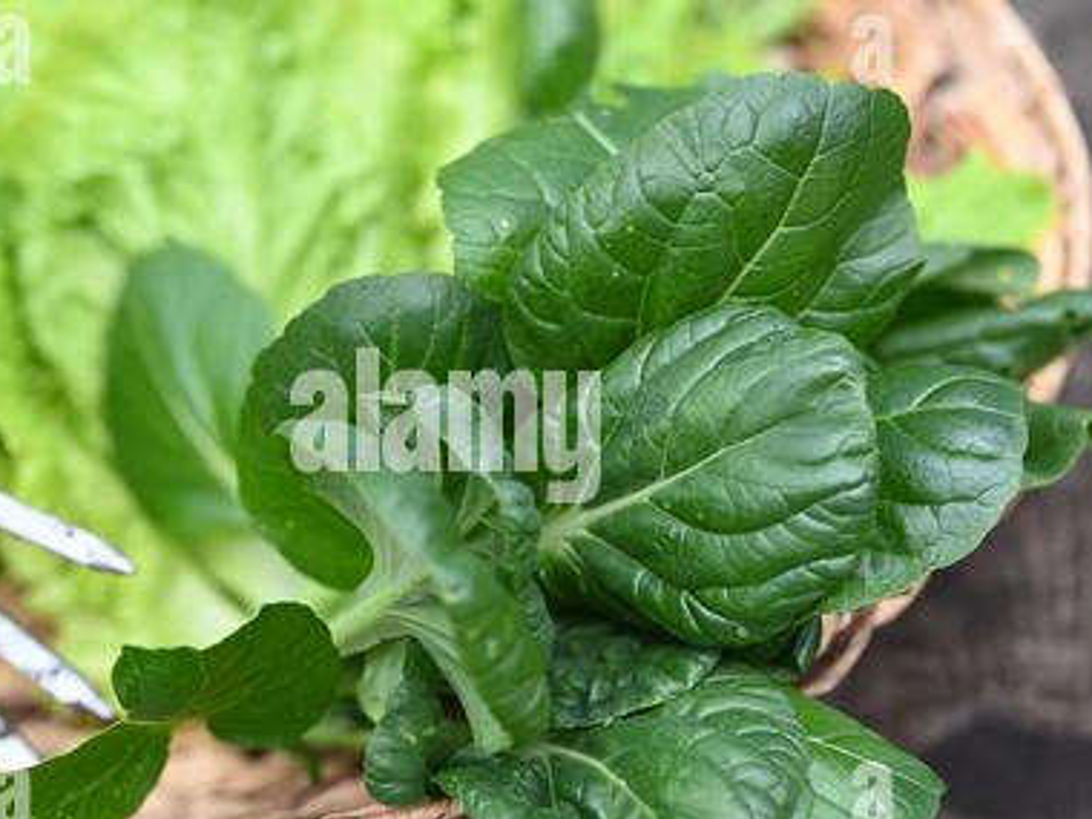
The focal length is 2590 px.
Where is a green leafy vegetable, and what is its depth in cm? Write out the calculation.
Pixel: (722, 225)
Opposite edges: (492, 294), (900, 162)
Size in pixels = √((900 - 492)² + (294 - 162)²) = 429 px
Real size ≈ 11.0 cm
Depth = focal length × real size / size in pixels = 2590 × 11.0 / 429 = 66.4 cm
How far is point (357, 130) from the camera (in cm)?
83.2
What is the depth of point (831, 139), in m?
0.65
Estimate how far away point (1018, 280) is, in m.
0.77
